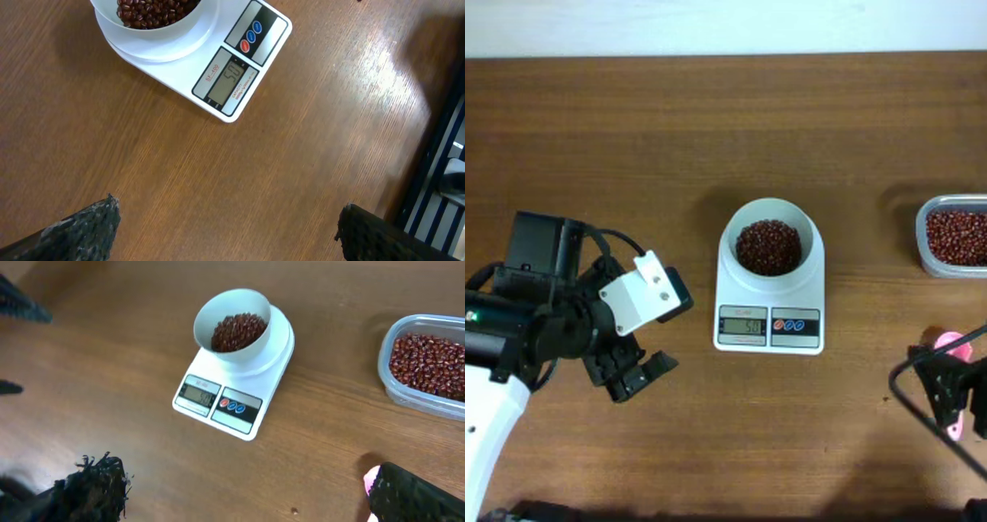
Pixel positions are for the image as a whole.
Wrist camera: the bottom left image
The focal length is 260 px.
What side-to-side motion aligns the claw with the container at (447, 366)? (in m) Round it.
About 0.24 metres to the right, I think.
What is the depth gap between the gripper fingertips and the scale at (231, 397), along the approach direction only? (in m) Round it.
0.28 metres in the pointing direction.
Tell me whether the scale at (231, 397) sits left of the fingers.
yes
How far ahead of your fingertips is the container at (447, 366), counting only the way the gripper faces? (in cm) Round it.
It's 23 centimetres.
